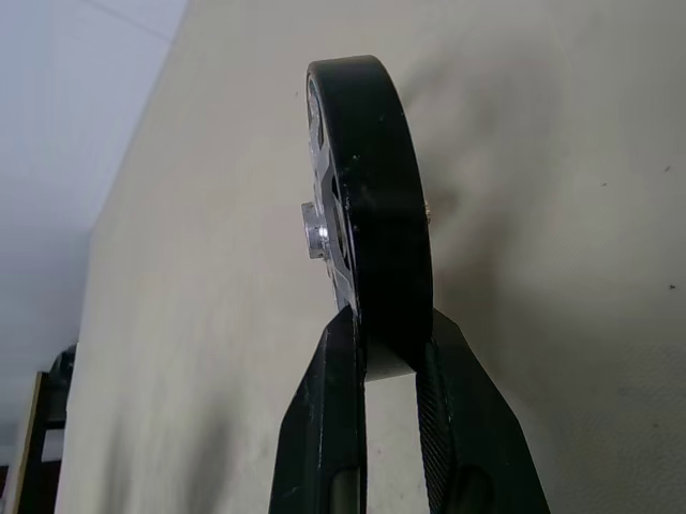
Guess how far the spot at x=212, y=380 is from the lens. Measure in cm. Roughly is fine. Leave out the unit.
26

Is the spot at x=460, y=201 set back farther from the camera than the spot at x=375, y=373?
yes

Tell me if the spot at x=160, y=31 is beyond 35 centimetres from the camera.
yes

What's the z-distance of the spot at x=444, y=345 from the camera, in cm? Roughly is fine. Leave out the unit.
8

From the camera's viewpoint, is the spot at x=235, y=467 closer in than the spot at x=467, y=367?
no

